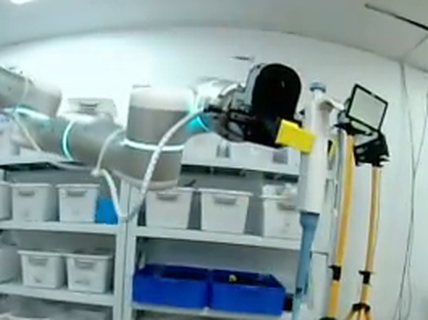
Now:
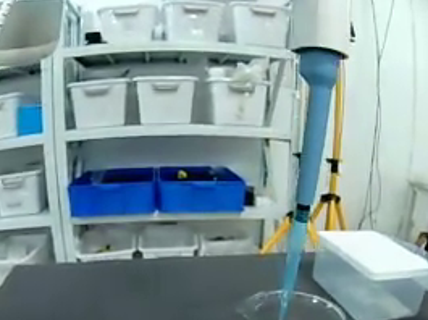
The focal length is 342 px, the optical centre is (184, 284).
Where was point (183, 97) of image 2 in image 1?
[239, 210]
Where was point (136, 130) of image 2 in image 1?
[197, 234]
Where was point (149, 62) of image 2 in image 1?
[213, 173]
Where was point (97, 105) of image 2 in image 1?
[166, 209]
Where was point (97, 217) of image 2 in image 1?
[154, 305]
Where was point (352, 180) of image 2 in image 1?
[384, 290]
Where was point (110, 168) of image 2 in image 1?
[170, 265]
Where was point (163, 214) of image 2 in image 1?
[212, 310]
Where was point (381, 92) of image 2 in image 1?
[415, 206]
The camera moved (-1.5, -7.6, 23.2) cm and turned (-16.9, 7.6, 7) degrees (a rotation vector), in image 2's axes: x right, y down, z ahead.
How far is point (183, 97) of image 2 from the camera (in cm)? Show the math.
Same point in image 1: (239, 210)
Lens distortion: too large to triangulate
Depth by eye ≈ 140.6 cm
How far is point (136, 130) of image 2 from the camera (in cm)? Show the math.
Same point in image 1: (197, 234)
Lens distortion: too large to triangulate
Depth by eye ≈ 145.6 cm
